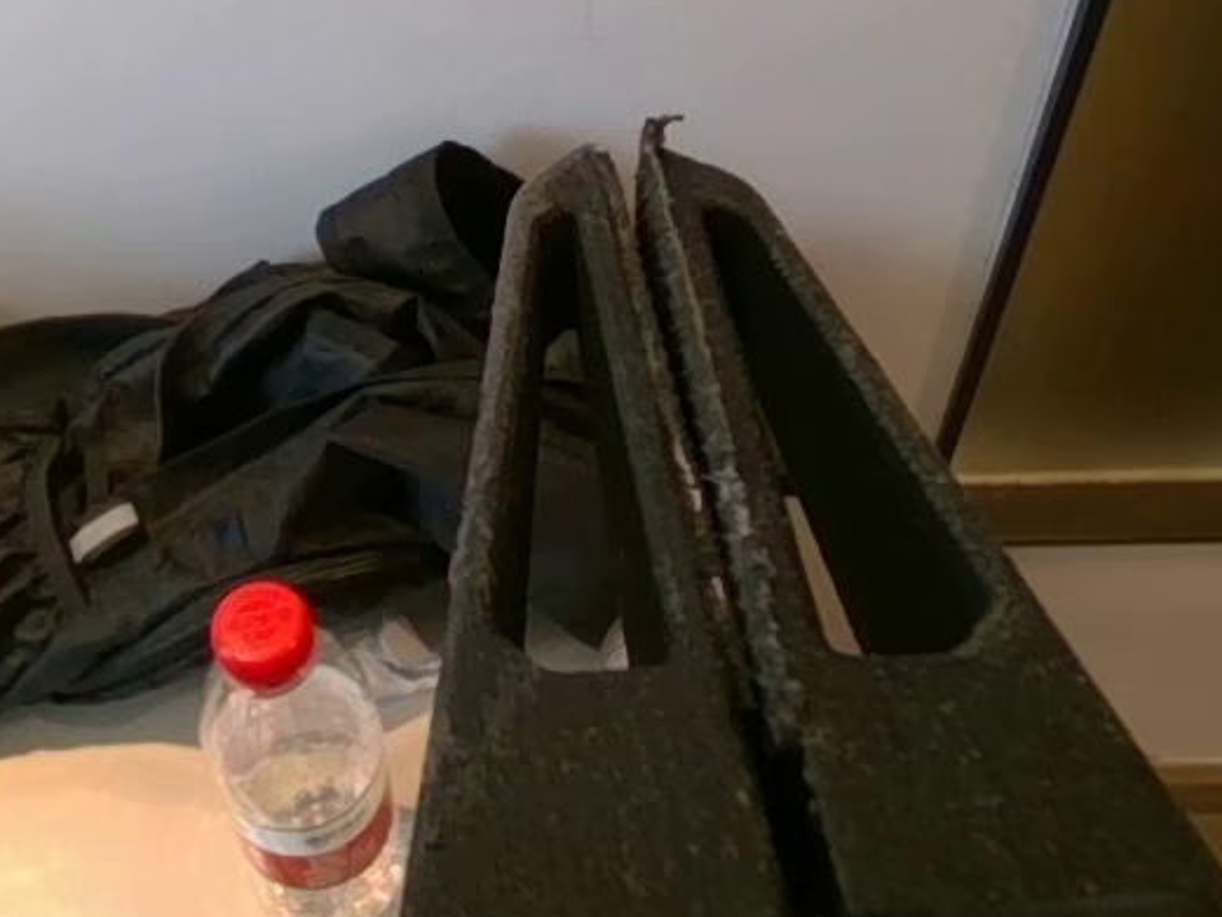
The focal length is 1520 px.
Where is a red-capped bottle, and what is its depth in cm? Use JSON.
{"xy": [299, 758], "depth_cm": 49.6}
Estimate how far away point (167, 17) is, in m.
0.667
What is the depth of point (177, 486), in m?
0.643
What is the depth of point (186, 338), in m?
0.688
